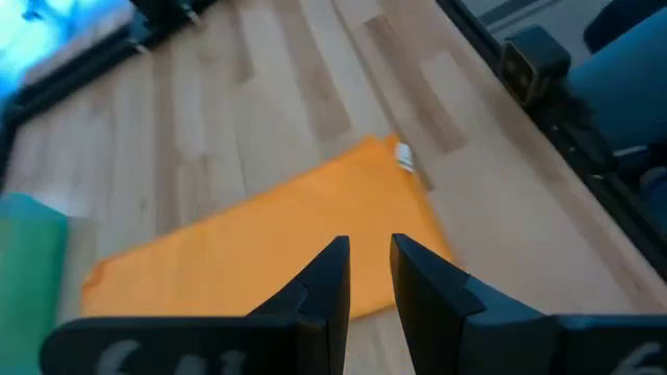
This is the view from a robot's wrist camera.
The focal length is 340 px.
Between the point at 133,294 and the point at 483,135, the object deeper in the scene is the point at 133,294.
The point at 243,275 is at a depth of 329 millimeters.
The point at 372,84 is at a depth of 371 millimeters.
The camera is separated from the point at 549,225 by 251 millimeters.
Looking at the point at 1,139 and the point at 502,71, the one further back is the point at 1,139.
